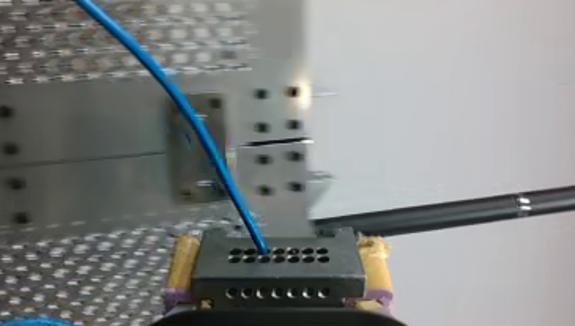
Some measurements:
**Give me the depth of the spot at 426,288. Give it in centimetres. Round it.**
55 centimetres

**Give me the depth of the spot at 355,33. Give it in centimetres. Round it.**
47 centimetres

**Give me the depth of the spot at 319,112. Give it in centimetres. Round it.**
47 centimetres

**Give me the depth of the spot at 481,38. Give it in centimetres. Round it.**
50 centimetres

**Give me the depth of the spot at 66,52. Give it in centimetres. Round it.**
39 centimetres

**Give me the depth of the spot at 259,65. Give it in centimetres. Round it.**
42 centimetres

